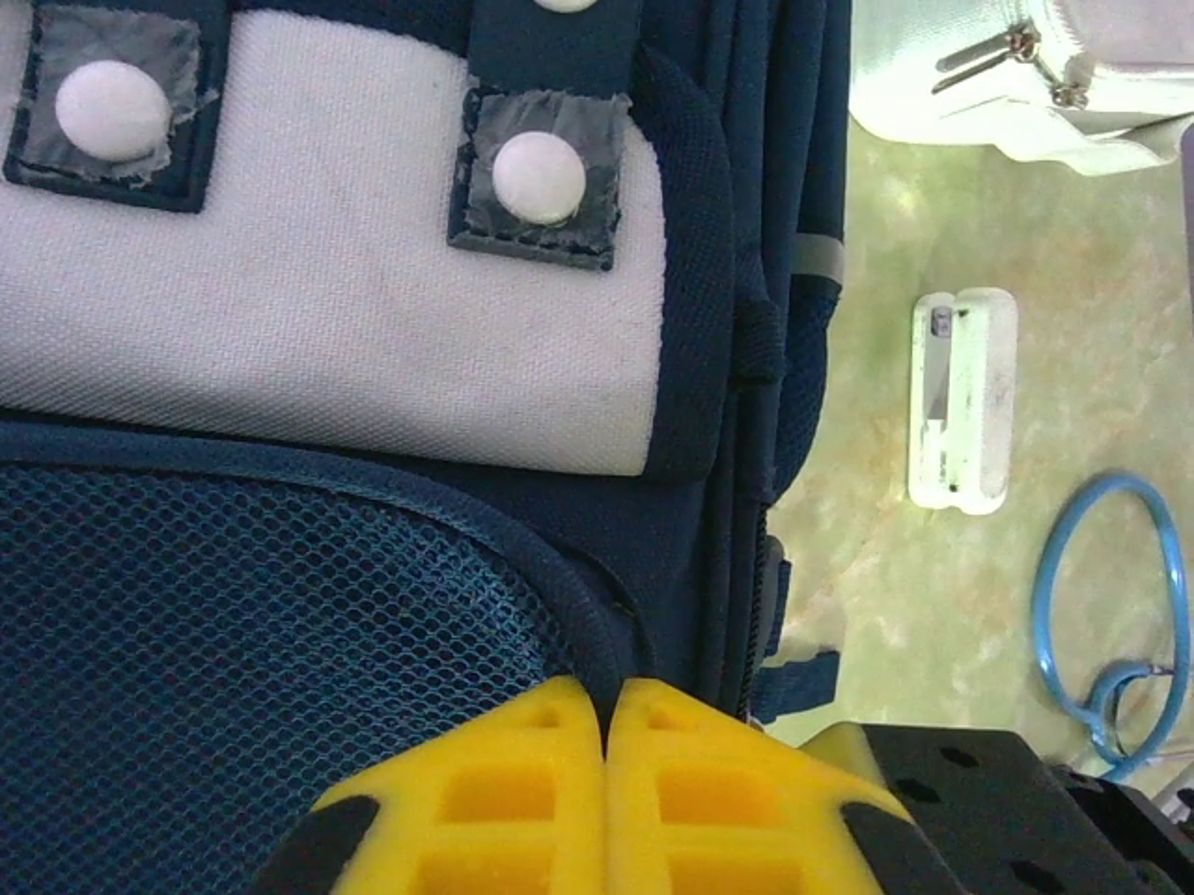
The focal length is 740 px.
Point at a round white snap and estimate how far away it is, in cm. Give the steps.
Position in the image: (541, 174)
Edges: (493, 162), (583, 192)
Size in pixels = sqrt((583 - 493)^2 + (192 - 162)^2) = 95 px
Actual size: about 1.2 cm
Depth = focal length * actual size / size in pixels = 740 * 1.2 / 95 = 9.3 cm
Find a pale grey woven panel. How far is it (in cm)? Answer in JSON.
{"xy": [374, 338], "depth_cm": 9.1}
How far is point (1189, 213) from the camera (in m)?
0.49
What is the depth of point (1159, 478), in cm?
48.9
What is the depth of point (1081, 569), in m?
0.45
